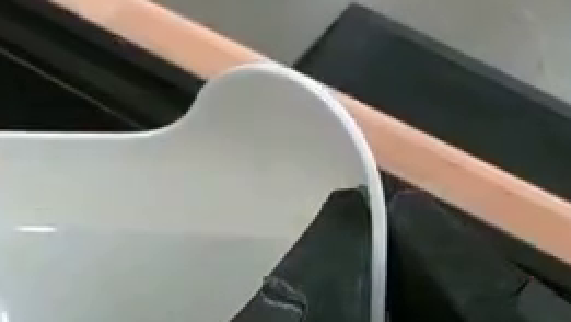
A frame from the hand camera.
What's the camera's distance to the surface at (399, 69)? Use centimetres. 59.9 centimetres
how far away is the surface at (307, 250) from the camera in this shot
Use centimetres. 8.3 centimetres
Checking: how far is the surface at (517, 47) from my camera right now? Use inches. 45.5 inches
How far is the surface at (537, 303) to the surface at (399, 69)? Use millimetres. 543 millimetres
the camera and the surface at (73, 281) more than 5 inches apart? yes
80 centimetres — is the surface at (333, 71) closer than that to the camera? yes
